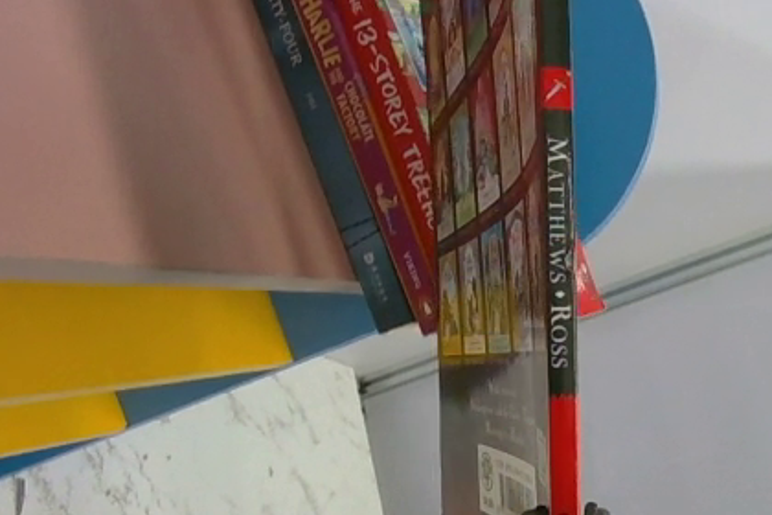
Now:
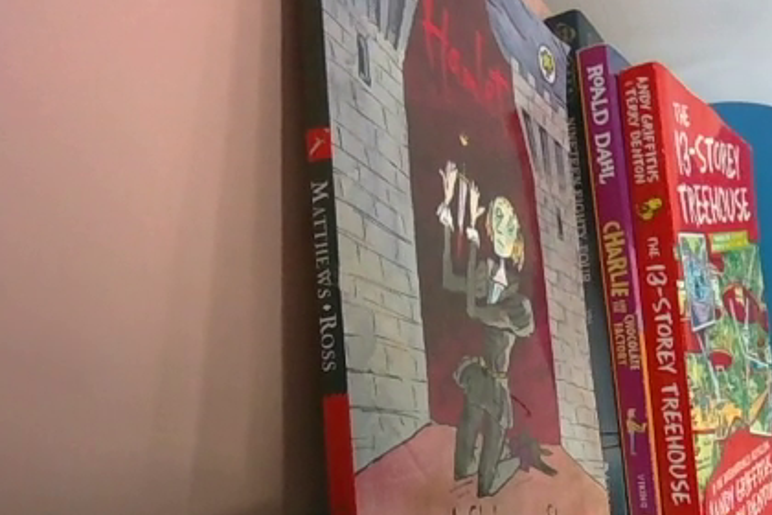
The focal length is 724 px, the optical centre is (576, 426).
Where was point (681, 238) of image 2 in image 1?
out of view
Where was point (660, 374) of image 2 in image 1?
[398, 139]
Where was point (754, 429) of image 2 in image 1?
hidden
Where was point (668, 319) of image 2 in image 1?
[389, 76]
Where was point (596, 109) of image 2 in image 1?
out of view
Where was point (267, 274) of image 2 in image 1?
out of view
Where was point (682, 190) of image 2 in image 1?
out of view
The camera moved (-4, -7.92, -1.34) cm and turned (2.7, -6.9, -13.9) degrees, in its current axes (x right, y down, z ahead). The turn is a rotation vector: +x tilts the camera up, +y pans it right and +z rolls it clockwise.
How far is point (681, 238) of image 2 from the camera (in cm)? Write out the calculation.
Match in image 1: out of view, so can't triangulate
Depth by eye ≈ 28.1 cm
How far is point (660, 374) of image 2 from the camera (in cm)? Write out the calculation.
Match in image 1: (398, 139)
Lens distortion: small
Without the rotation = (398, 139) rotated by (-2.7, 6.9, 13.9) degrees = (557, 159)
Shift in y = 159 - 374 = -215 px
Pixels from centre = 159 - 426 = -267 px
Depth = (focal length * move down - pixels from centre * move ahead) / shift = (724 * (-7.92) - (-267) * (-1.34)) / (-215) = (-5734.08 - 357.78) / (-215) = -6091.86 / (-215) = 28.3 cm
